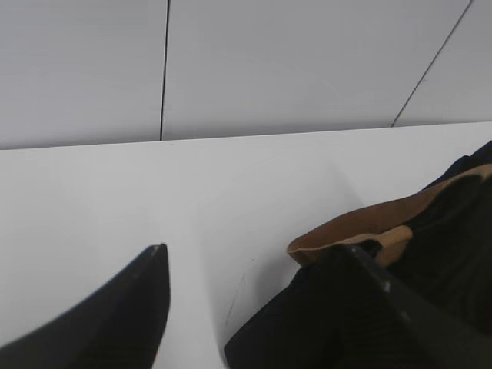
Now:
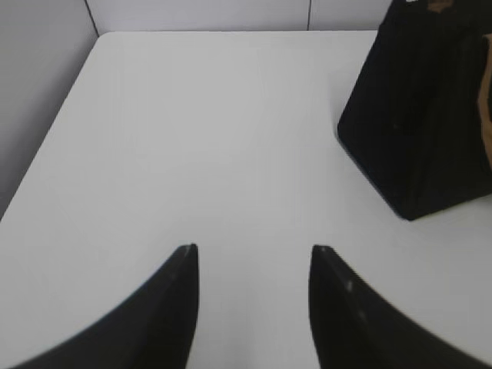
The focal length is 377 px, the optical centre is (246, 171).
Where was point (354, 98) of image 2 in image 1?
[259, 342]
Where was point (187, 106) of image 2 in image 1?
out of view
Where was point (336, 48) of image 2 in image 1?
[203, 173]
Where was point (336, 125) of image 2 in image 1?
[227, 348]
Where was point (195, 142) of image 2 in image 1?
out of view
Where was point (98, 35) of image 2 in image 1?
out of view
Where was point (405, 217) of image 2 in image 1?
out of view
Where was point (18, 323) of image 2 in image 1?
out of view
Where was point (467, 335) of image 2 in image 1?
out of view
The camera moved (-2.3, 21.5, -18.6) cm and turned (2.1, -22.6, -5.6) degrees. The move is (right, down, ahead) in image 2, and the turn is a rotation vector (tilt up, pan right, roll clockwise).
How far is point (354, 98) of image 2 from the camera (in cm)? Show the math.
Match in image 1: (259, 342)
Lens distortion: small
Corrected for the turn = (259, 342) rotated by (-2.1, 22.6, 5.6) degrees = (399, 384)
Parallax in y = 384 - 98 = 286 px
Pixels from centre = 384 - 171 = 213 px
Depth = (focal length * move down - pixels from centre * move ahead) / parallax = (377 * 21.5 - 213 * (-18.6)) / 286 = (8105.5 - (-3961.8)) / 286 = 12067.3 / 286 = 42.2 cm
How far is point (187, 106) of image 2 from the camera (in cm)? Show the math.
Match in image 1: out of view, so can't triangulate
Depth by eye ~ 49.9 cm
